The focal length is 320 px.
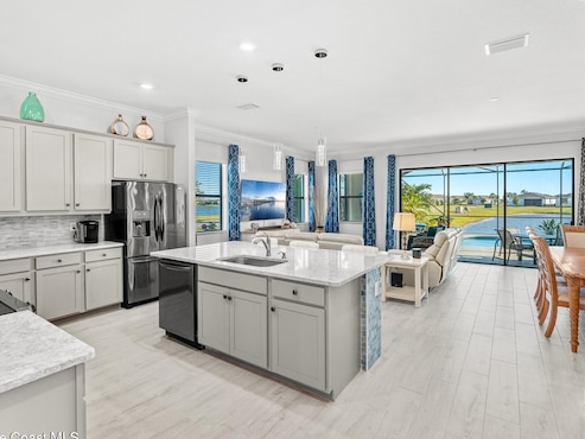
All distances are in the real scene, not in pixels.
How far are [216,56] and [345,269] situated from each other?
2306 millimetres

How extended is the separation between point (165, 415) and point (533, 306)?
15.1ft

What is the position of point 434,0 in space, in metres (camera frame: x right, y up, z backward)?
(0.98, 1.51, -2.16)

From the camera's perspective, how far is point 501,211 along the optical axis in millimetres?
7164

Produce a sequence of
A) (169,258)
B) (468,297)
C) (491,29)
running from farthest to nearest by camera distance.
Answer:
(468,297), (169,258), (491,29)

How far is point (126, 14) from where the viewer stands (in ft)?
7.81

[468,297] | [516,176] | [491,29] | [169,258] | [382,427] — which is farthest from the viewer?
[516,176]

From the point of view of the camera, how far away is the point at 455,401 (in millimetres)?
2334

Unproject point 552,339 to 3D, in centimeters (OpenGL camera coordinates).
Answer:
(267, -123, -333)

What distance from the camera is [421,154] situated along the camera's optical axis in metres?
7.78

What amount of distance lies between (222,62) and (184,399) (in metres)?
2.95

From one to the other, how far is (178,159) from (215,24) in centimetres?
289

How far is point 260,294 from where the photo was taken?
2566 mm

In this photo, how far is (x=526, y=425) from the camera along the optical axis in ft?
6.80

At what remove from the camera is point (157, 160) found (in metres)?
4.87

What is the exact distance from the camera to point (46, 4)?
7.42 ft

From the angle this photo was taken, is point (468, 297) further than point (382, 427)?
Yes

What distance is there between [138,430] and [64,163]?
322 centimetres

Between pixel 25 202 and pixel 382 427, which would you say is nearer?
pixel 382 427

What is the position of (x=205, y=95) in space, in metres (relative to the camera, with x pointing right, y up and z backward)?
(-1.12, 1.62, -4.19)

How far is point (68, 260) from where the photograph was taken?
383 cm

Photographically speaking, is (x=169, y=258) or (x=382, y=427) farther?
(x=169, y=258)

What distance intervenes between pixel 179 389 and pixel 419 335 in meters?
2.41
